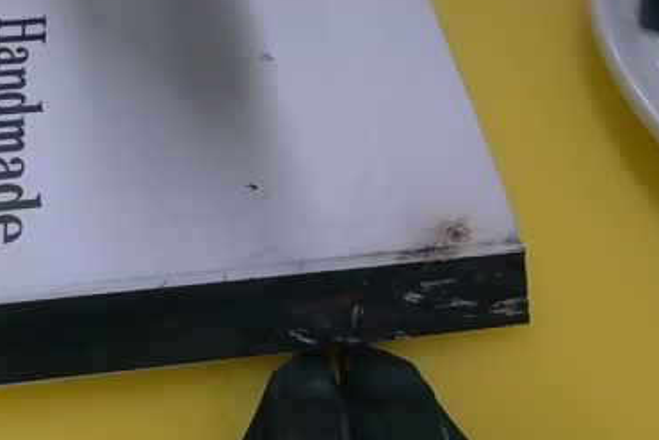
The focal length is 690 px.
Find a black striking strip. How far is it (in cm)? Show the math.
Pixel: (225, 328)
Edge pixels: (229, 281), (237, 358)
Span in the image = √((237 - 229)² + (358 - 281)²) = 77 px
True span ≈ 1.1 cm
Depth = focal length × true span / span in the image = 690 × 1.1 / 77 = 9.9 cm
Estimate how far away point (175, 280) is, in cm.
9.6
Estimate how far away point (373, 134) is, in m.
0.11
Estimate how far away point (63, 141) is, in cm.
10.6
